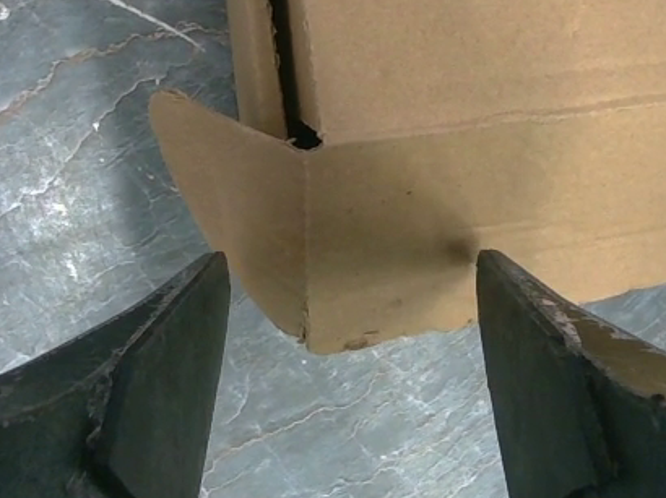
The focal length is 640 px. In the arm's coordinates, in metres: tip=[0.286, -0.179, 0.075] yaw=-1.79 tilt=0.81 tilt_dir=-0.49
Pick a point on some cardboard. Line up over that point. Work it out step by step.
Cardboard: pixel (566, 47)
Where the gripper would land: (344, 265)
Error right in the image: about 0.042 m
Error up in the image: about 0.048 m
Image right, in the arm's axes = (cos(yaw), sin(yaw)) = (cos(-1.79), sin(-1.79)) = (-0.217, -0.976)
Image up, in the arm's axes = (-sin(yaw), cos(yaw)) = (0.976, -0.217)
Move = error right * image right + error up * image up = 0.042 * (-0.217, -0.976) + 0.048 * (0.976, -0.217) = (0.038, -0.051) m
Goal = tip + move = (0.286, -0.179) + (0.038, -0.051) = (0.324, -0.230) m
Distance to move = sqrt(0.038^2 + (-0.051)^2) = 0.064 m
Lined up already (within 0.02 m)? 0.064 >= 0.02, so no
